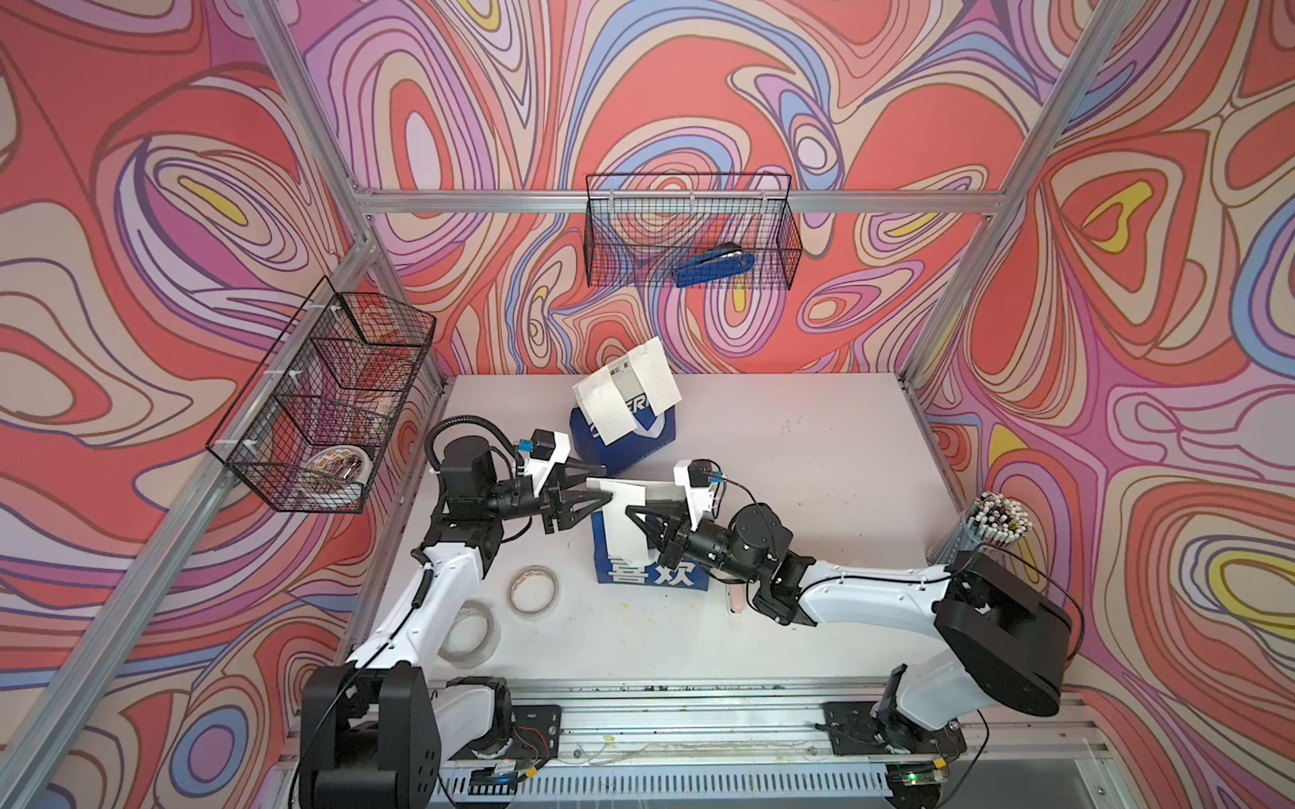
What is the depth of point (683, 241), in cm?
99.9
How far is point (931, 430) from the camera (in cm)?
118.4
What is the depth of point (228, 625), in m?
0.655
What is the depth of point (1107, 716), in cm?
74.0
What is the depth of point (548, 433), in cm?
64.9
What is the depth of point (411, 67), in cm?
76.4
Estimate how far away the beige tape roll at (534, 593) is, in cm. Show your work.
Edges: (506, 593), (562, 593)
Physical size: about 10.2 cm
Apparent size = 562 - 506 = 56 px
Focal length: about 490 px
Depth = focal length * physical size / apparent size = 490 * 10.2 / 56 = 89.2 cm
